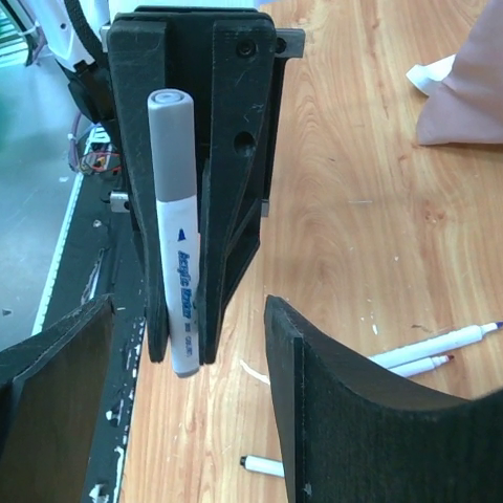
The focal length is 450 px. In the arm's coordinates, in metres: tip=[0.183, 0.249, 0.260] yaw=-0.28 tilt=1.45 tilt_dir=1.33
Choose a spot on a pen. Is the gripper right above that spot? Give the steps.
Pen: at (171, 104)
Spot straight below the gripper: (200, 327)
Gap right in the picture ≈ 0.012 m (measured parallel to the ground, though from here the point appears left of the landing spot)
Gap up in the picture ≈ 0.030 m
Picture right, in the arm's axes = (cos(yaw), sin(yaw)) = (cos(-0.28), sin(-0.28)) = (0.961, -0.276)
Picture up, in the arm's axes = (-sin(yaw), cos(yaw)) = (0.276, 0.961)
Move = gap right × picture right + gap up × picture up = 0.012 × (0.961, -0.276) + 0.030 × (0.276, 0.961) = (0.020, 0.026) m
New position = tip + move = (0.183, 0.249) + (0.020, 0.026) = (0.203, 0.275) m
Length of the move = √(0.020² + 0.026²) = 0.033 m
Lined up (within 0.02 m)? 0.033 ≥ 0.02, so no
